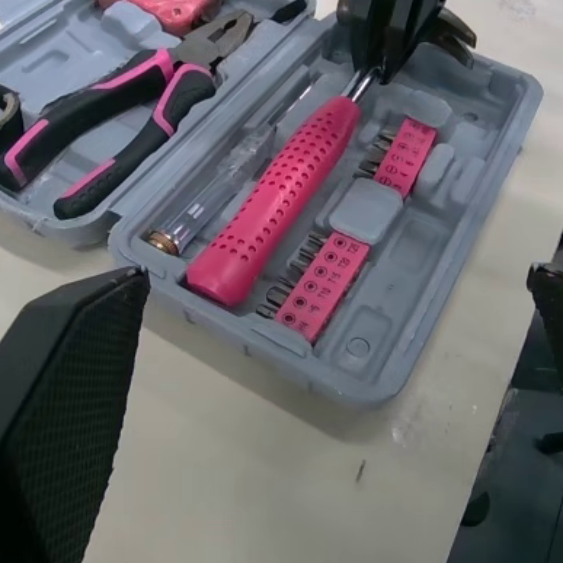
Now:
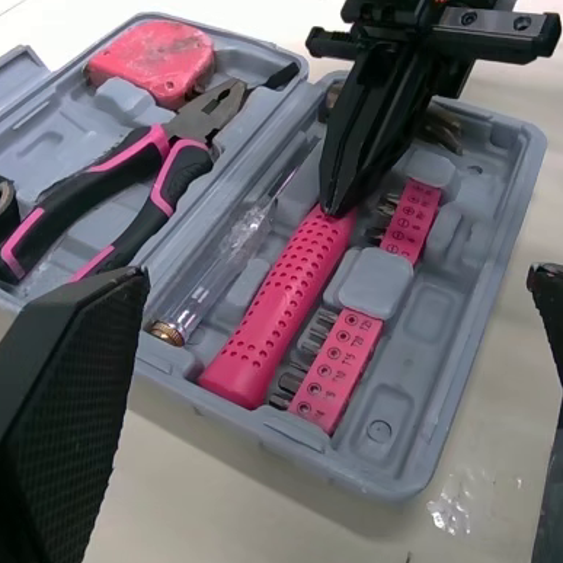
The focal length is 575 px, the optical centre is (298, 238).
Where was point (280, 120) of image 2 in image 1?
[283, 52]
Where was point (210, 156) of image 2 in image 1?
[213, 82]
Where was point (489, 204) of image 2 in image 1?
[481, 148]
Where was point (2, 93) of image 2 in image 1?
[10, 7]
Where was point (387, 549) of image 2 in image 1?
[357, 450]
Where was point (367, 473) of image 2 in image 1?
[343, 379]
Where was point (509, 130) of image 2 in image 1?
[508, 79]
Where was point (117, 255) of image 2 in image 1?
[117, 168]
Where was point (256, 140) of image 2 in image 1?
[260, 70]
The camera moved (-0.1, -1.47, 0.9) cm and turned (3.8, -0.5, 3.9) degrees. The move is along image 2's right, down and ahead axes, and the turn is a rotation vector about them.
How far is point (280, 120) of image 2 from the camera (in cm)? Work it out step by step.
Match in image 1: (283, 52)
Lens distortion: small
Without the rotation = (283, 52) rotated by (-3.8, 0.5, -3.9) degrees = (277, 95)
Parallax in y = 95 - 120 = -25 px
Pixels from centre = 95 - 238 = -143 px
Depth = (focal length * move down - pixels from centre * move ahead) / parallax = (575 * (-1.47) - (-143) * 0.9) / (-25) = (-845.25 - (-128.7)) / (-25) = -716.55 / (-25) = 28.7 cm
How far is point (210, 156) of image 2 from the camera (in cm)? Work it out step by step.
Match in image 1: (213, 82)
Lens distortion: small
Without the rotation = (213, 82) rotated by (-3.8, 0.5, -3.9) degrees = (210, 128)
Parallax in y = 128 - 156 = -28 px
Pixels from centre = 128 - 238 = -110 px
Depth = (focal length * move down - pixels from centre * move ahead) / parallax = (575 * (-1.47) - (-110) * 0.9) / (-28) = (-845.25 - (-99)) / (-28) = -746.25 / (-28) = 26.7 cm
